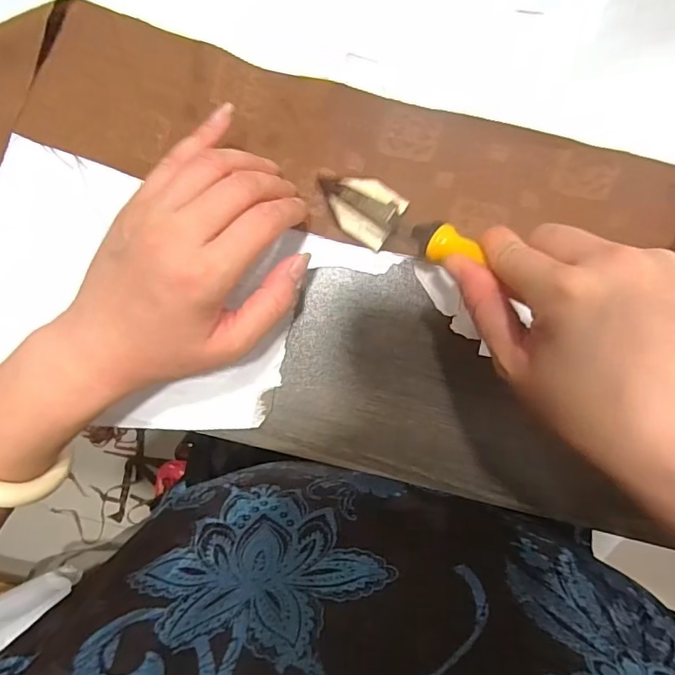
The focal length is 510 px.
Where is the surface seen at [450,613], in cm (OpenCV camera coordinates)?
(4.3, 10.4, 19.1)

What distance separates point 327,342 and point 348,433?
2.41 inches

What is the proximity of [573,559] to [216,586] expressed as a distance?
155 mm

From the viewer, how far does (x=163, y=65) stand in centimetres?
30.7

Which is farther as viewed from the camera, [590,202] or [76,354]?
[590,202]

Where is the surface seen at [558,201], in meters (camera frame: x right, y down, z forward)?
(0.136, -0.084, 0.310)

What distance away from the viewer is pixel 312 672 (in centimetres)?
16.1

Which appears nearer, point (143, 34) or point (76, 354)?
point (76, 354)

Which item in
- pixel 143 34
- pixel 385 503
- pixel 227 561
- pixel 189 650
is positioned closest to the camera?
pixel 189 650

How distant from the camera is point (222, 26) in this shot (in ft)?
1.00

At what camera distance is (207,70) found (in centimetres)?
30.5

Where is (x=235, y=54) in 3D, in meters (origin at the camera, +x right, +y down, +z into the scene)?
(-0.061, -0.169, 0.301)

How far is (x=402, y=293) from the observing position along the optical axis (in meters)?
0.32

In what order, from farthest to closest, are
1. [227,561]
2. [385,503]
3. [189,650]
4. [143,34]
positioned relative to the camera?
1. [143,34]
2. [385,503]
3. [227,561]
4. [189,650]

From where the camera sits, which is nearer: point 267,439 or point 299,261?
point 299,261

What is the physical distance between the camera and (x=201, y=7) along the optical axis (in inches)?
12.07

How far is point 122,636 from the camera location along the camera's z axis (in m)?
0.17

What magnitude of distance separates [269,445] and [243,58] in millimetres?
239

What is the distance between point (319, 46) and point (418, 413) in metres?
0.23

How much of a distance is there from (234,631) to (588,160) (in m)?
0.31

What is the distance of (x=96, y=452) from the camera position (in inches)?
41.90

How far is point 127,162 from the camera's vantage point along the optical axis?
0.31 meters

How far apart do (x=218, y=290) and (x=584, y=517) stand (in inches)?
10.88
